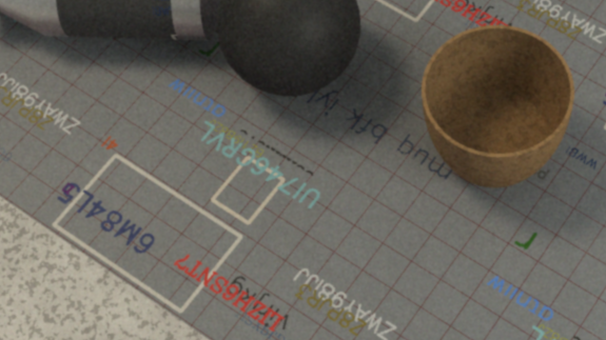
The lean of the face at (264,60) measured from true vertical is 27 degrees.
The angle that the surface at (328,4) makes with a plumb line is 51 degrees.
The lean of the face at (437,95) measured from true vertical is 11 degrees.
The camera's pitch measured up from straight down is 27 degrees.
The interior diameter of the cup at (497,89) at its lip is 7.1 centimeters.
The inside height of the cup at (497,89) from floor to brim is 4.8 centimeters.
